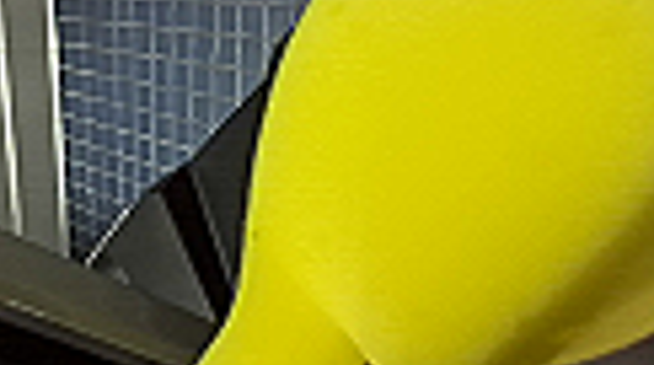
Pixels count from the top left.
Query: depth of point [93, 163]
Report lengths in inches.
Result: 42
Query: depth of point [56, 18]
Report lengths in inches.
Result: 40
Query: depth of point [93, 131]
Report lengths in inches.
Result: 41
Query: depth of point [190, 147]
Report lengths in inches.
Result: 35
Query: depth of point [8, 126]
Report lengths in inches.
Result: 40
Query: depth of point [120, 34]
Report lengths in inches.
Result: 36
